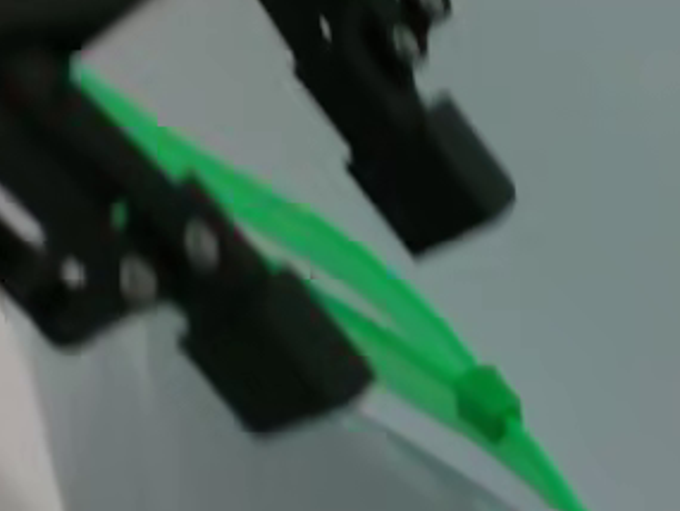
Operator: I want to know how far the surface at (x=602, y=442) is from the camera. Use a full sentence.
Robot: Looking through the camera, the surface at (x=602, y=442) is about 0.468 m away.
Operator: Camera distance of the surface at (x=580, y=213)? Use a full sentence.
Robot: In camera coordinates, the surface at (x=580, y=213) has a depth of 0.481 m.
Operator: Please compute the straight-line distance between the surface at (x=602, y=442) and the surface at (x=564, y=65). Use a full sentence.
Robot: The surface at (x=602, y=442) and the surface at (x=564, y=65) sit about 0.128 m from each other.
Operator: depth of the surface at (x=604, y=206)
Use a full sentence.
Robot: Relative to the camera, the surface at (x=604, y=206) sits at a depth of 0.478 m.
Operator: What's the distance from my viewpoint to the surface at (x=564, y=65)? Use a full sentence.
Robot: Measured from the camera, the surface at (x=564, y=65) is 0.490 m away.
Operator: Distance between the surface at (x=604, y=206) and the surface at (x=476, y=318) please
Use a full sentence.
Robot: A string stretched from the surface at (x=604, y=206) to the surface at (x=476, y=318) would measure 0.058 m.
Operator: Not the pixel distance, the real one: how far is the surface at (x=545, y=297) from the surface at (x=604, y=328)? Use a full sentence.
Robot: The distance separating the surface at (x=545, y=297) and the surface at (x=604, y=328) is roughly 0.023 m.
